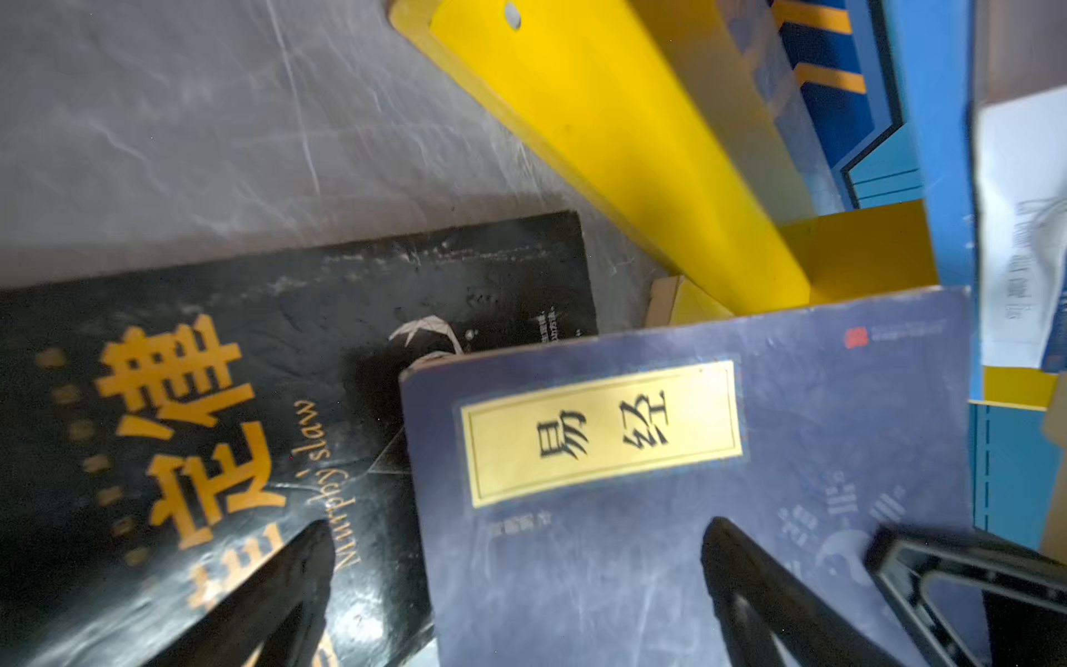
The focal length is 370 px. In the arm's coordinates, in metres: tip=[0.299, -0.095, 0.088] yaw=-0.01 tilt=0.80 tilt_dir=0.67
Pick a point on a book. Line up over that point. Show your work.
Book: pixel (202, 422)
Where the gripper would land: (461, 505)
Offset right in the picture ~ -0.061 m
Offset up in the picture ~ 0.027 m
Picture right, in the arm's axes = (cos(yaw), sin(yaw)) = (cos(-0.01), sin(-0.01)) = (1.000, -0.010)
Picture up, in the arm's axes = (-sin(yaw), cos(yaw)) = (0.010, 1.000)
Move = offset right * picture right + offset up * picture up = -0.061 * (1.000, -0.010) + 0.027 * (0.010, 1.000) = (-0.061, 0.028) m
Goal = tip + move = (0.299, -0.095) + (-0.061, 0.028) = (0.238, -0.067) m
Length of the move = sqrt((-0.061)**2 + 0.028**2) = 0.067 m
Lined up already (within 0.02 m)? 0.067 >= 0.02, so no
